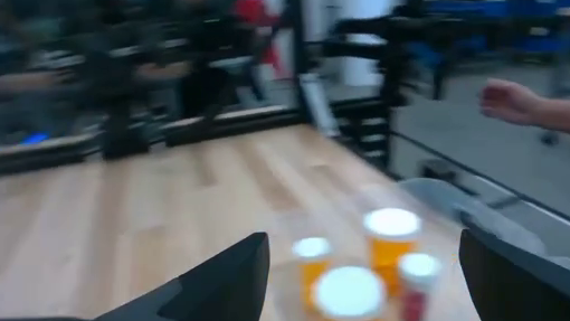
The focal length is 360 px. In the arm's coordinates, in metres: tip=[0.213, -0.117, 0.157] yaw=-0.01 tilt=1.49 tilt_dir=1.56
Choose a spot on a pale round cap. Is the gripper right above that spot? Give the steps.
Pale round cap: pixel (419, 265)
Where the gripper would land: below the image
Offset right in the image ~ 0.058 m
Offset up in the image ~ 0.141 m
Image right, in the arm's axes = (cos(yaw), sin(yaw)) = (cos(-0.01), sin(-0.01)) = (1.000, -0.010)
Image up, in the arm's axes = (-sin(yaw), cos(yaw)) = (0.010, 1.000)
Move = offset right * image right + offset up * image up = 0.058 * (1.000, -0.010) + 0.141 * (0.010, 1.000) = (0.059, 0.140) m
Target = tip + move = (0.213, -0.117) + (0.059, 0.140) = (0.272, 0.023) m
Length of the move = sqrt(0.059**2 + 0.140**2) = 0.152 m
Lined up (within 0.02 m)? 0.152 >= 0.02, so no
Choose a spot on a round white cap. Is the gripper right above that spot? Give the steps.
Round white cap: pixel (310, 248)
Where the gripper would land: below the image
Offset right in the image ~ -0.029 m
Offset up in the image ~ 0.151 m
Image right, in the arm's axes = (cos(yaw), sin(yaw)) = (cos(-0.01), sin(-0.01)) = (1.000, -0.010)
Image up, in the arm's axes = (-sin(yaw), cos(yaw)) = (0.010, 1.000)
Move = offset right * image right + offset up * image up = -0.029 * (1.000, -0.010) + 0.151 * (0.010, 1.000) = (-0.027, 0.151) m
Target = tip + move = (0.213, -0.117) + (-0.027, 0.151) = (0.186, 0.034) m
Length of the move = sqrt((-0.027)**2 + 0.151**2) = 0.153 m
Lined up (within 0.02 m)? 0.153 >= 0.02, so no
